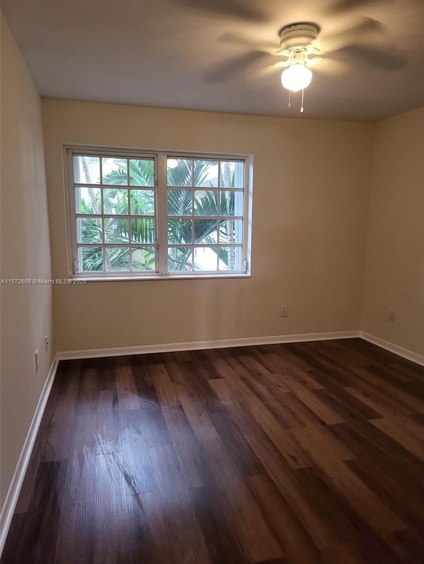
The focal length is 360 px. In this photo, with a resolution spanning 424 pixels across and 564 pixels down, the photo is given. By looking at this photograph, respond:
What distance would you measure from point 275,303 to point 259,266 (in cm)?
47

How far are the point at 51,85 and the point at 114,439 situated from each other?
265 cm

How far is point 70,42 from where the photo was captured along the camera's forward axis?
83.0 inches

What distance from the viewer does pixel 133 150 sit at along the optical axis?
3.49 m

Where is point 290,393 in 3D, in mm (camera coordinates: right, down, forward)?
(615, 876, 2853)

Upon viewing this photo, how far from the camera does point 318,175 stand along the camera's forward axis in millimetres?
3901

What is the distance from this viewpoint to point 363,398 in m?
2.78

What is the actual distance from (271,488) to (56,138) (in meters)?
3.17

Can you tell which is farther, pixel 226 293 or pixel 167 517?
pixel 226 293

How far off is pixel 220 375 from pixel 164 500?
1.49 m

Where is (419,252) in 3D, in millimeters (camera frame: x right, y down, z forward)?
(1990, -286, 3477)

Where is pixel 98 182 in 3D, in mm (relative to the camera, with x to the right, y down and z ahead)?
(-1086, -953, 3475)

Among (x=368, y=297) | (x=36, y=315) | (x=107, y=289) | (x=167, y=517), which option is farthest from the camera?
(x=368, y=297)

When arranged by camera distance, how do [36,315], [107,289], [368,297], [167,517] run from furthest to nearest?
[368,297] → [107,289] → [36,315] → [167,517]

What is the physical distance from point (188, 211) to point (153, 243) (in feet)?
1.59

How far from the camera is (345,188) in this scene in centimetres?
400

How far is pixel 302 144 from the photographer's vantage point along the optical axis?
3810 millimetres

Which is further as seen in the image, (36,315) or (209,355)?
(209,355)

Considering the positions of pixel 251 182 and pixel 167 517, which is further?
pixel 251 182

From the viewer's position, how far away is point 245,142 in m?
3.67

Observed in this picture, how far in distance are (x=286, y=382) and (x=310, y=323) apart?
126 cm

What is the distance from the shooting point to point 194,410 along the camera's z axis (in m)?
2.58

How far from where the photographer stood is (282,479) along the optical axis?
6.22ft
